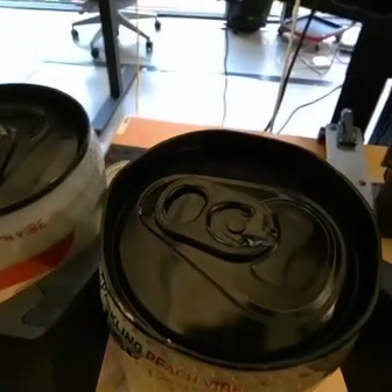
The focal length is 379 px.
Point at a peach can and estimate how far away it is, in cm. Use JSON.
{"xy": [237, 264], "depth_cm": 7.7}
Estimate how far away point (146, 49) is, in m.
2.659
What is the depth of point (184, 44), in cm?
271.2
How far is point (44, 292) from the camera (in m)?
0.071
